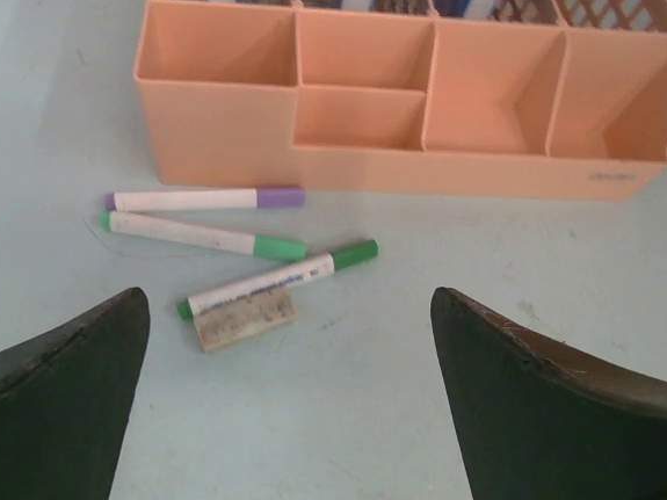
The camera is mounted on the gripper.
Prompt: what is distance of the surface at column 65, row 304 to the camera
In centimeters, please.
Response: 26.6 centimeters

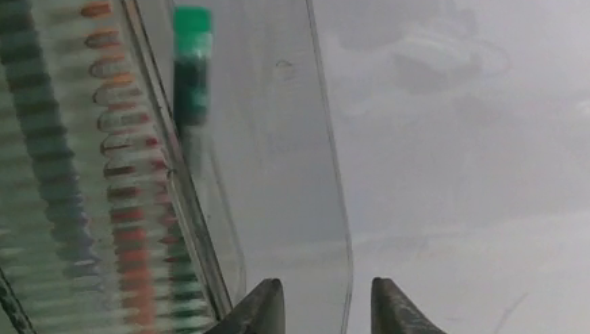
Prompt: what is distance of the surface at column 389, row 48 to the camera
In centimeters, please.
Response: 45.6 centimeters

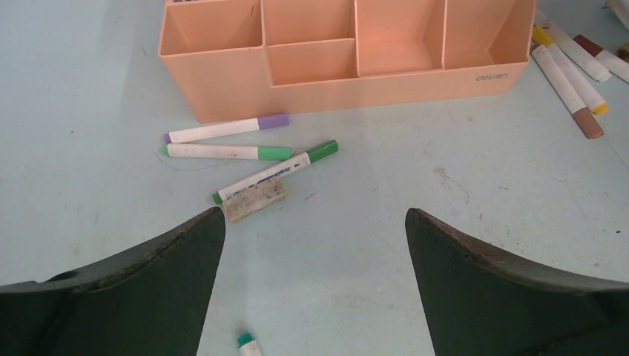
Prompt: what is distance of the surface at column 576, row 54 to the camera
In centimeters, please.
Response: 34.5 centimeters

